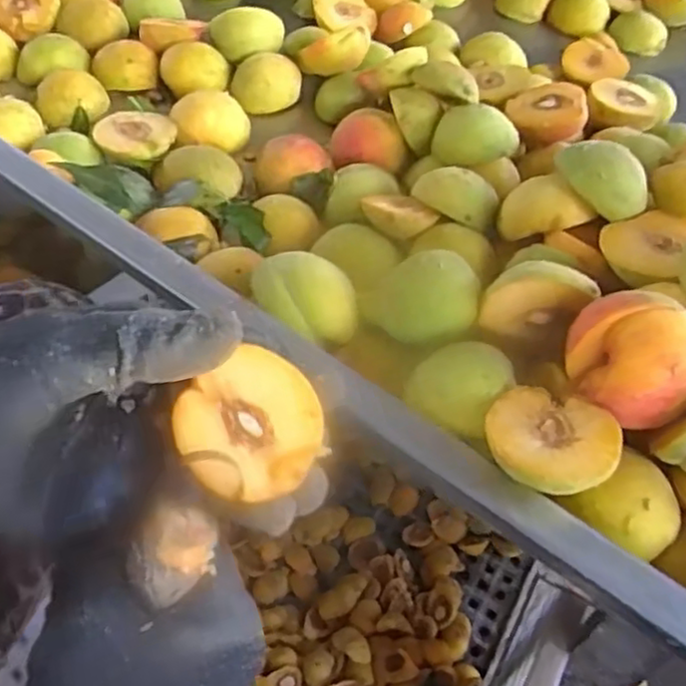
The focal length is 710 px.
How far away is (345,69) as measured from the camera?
0.58 metres

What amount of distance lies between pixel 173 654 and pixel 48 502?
72 mm

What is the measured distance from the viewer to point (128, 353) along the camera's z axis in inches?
9.43

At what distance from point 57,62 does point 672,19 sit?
608 millimetres

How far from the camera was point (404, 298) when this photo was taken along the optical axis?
379mm

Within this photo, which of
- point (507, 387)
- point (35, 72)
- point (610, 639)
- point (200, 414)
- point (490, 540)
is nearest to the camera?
point (200, 414)

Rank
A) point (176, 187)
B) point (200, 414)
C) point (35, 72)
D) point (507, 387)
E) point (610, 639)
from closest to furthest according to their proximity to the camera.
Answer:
point (200, 414) → point (507, 387) → point (610, 639) → point (176, 187) → point (35, 72)

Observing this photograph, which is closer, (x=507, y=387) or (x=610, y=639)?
(x=507, y=387)

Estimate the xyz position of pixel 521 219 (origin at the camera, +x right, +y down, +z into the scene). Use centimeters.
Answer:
(10.9, -7.5, 43.2)

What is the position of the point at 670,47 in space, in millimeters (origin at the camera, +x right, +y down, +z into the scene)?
(348, -314, 751)

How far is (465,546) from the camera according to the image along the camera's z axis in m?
0.78

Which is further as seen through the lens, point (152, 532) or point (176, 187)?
point (176, 187)

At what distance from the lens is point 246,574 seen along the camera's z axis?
734 millimetres

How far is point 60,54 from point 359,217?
1.018 feet

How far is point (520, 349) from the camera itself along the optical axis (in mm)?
401

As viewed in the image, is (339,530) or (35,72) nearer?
(35,72)

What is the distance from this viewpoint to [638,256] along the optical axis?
1.284 ft

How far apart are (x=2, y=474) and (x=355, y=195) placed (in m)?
0.31

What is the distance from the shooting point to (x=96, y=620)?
23.0 cm

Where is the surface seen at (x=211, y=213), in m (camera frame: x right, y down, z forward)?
(-0.091, -0.089, 0.488)

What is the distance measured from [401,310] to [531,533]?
134 mm

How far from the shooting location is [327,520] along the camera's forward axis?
0.78 m

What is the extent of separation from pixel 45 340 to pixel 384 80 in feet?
1.27
